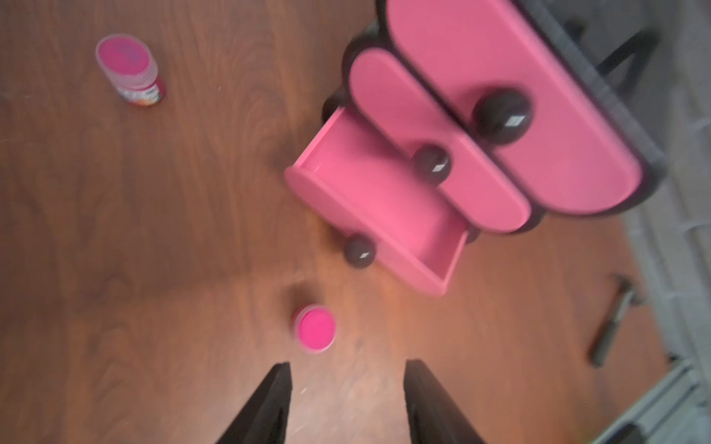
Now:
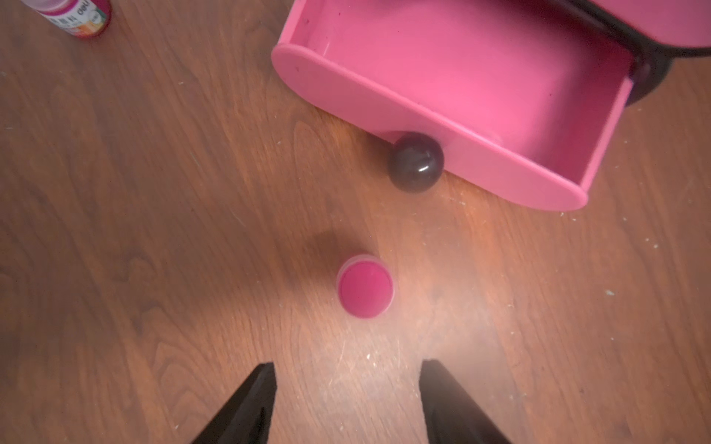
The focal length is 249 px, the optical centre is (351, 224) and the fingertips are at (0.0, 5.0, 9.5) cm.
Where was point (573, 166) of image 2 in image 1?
[441, 271]
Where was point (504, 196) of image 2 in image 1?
[407, 281]
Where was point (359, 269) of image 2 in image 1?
[316, 314]
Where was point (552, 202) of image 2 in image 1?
[430, 290]
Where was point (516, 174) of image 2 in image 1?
[412, 270]
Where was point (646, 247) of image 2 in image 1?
[480, 328]
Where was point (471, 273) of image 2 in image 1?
[383, 331]
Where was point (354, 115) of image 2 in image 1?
[328, 215]
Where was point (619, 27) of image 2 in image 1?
[459, 210]
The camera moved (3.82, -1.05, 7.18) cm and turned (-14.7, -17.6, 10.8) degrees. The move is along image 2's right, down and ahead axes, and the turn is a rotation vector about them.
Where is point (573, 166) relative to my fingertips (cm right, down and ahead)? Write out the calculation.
In image 1: (441, 271)
Lens distortion: small, but non-square pixels can throw off triangulation
Depth by eye ≈ 14.4 cm
Right of the camera ≈ 12.9 cm
Down from the camera ≈ -3.2 cm
Offset = (right, down, depth) - fingertips = (12.9, -3.2, 14.4) - (0.0, 5.0, 9.5) = (12.9, -8.2, 4.9) cm
Between the fingers? no
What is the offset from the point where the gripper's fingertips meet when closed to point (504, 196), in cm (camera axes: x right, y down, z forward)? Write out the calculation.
In image 1: (407, 281)
Lens distortion: small
With the camera's turn undone = (407, 281) rotated by (14.7, 17.6, -10.8) degrees = (499, 199)
Disparity in x = 499 - 504 = -5 px, too small to triangulate
Depth by eye ≈ 16.1 cm
Right of the camera = (x - centre x) × depth / focal length = (504 - 351) × 16.1 / 249 = 9.9 cm
Down from the camera = (y - centre y) × depth / focal length = (196 - 224) × 16.1 / 249 = -1.8 cm
Offset = (right, down, depth) - fingertips = (9.9, -1.8, 16.1) - (0.0, 5.0, 9.5) = (9.9, -6.8, 6.6) cm
Between the fingers? no
